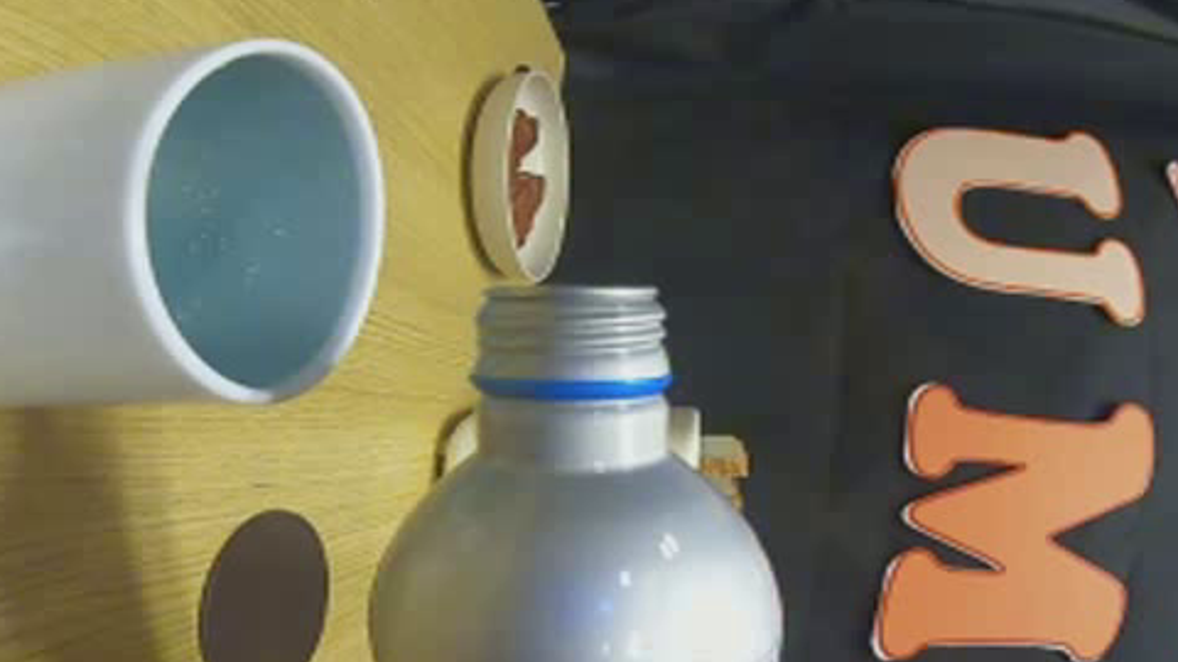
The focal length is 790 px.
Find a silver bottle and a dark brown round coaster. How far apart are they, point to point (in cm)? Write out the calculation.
Silver bottle: at (570, 604), depth ≈ 10.4 cm
Dark brown round coaster: at (263, 604), depth ≈ 32.2 cm
Offset across the image ≈ 14.1 cm
Depth offset = 32.2 - 10.4 = 21.8 cm
Straight-line distance = √(offset across the image² + depth offset²) = √(14.1² + 21.8²) = 26.0 cm
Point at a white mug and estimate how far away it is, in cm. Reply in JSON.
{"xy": [96, 224], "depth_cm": 9.2}
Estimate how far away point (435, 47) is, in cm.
44.7
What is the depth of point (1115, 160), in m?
0.726
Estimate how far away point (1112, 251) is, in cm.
71.7
